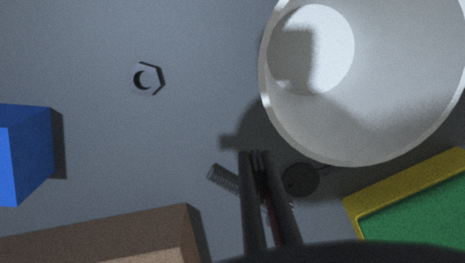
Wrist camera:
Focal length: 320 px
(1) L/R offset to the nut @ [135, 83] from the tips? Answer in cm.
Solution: left: 7.0 centimeters
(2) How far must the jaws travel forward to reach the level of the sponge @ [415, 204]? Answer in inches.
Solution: approx. 2.6 inches
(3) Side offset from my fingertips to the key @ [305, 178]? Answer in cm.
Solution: right: 4.6 centimeters
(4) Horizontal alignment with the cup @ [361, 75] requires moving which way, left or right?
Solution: right
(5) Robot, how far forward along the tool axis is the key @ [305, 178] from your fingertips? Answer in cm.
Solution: approx. 9.3 centimeters
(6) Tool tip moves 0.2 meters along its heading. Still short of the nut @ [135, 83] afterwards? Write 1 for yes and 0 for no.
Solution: 0
